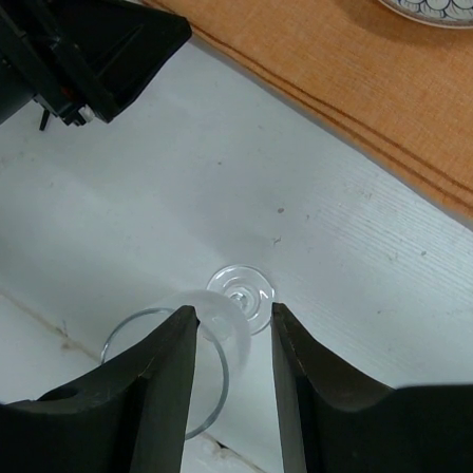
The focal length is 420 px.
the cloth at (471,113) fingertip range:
0.307 m
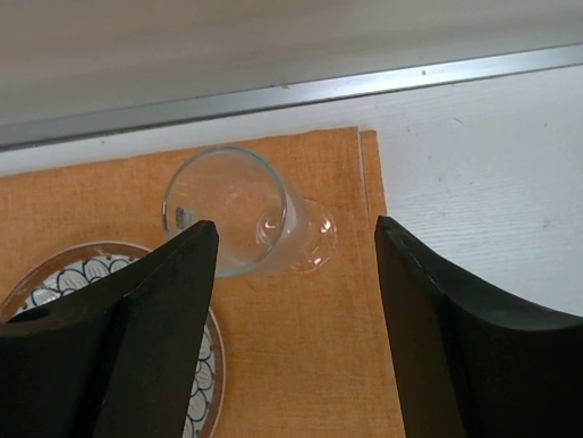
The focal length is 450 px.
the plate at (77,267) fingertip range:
0.302 m
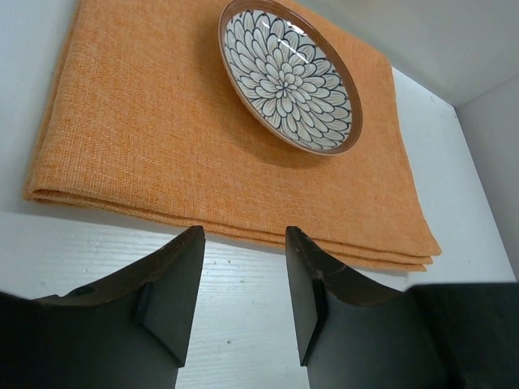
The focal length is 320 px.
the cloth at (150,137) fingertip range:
0.143 m
